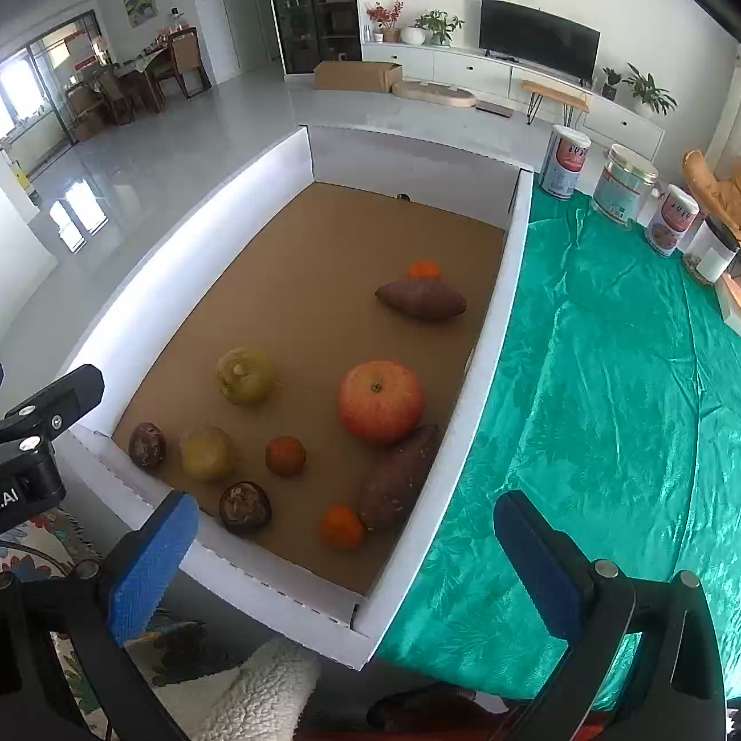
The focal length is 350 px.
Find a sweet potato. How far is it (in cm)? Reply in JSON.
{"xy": [390, 489], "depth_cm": 23.4}
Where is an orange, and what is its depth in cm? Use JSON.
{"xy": [340, 526], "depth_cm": 23.7}
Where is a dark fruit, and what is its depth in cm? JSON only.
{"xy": [146, 441], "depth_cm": 25.3}
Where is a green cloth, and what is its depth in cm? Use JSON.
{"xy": [634, 418], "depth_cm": 28.2}
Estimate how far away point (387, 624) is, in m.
0.15
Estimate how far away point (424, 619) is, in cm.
23.2
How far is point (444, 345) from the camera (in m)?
0.30
